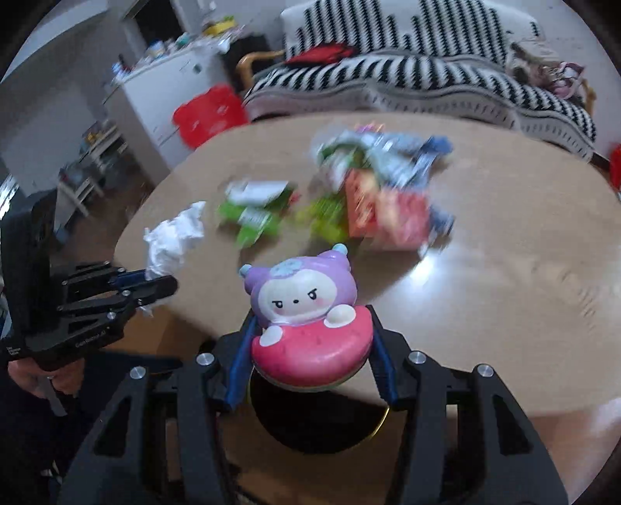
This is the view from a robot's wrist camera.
The purple-and-pink toy — depth?
Answer:
10 cm.
I'd like to know which is nearer the camera: pixel (498, 172) or pixel (153, 154).
Answer:
Pixel (498, 172).
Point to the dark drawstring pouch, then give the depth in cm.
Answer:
Not in this picture.
What's the range from the camera to pixel (279, 235)?
Answer:
30 cm.
